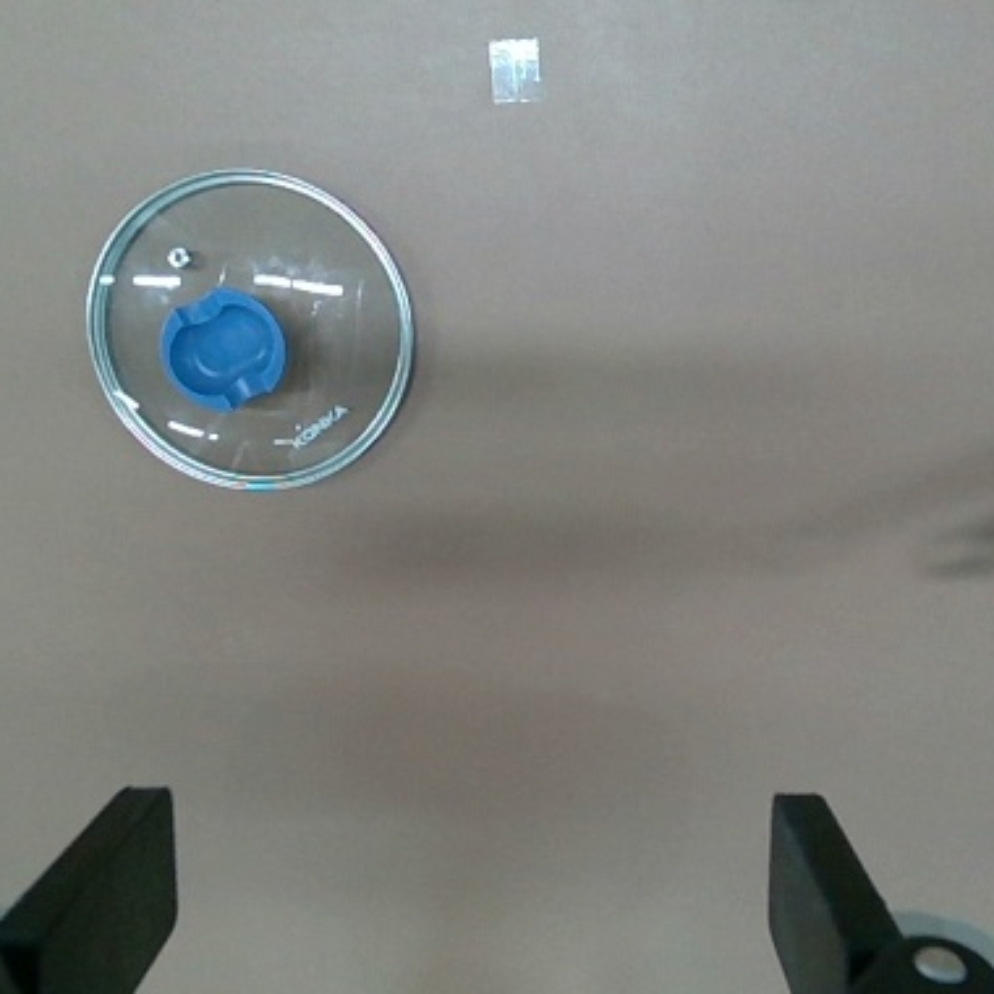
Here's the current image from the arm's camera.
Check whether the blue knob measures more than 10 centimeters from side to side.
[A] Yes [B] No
B
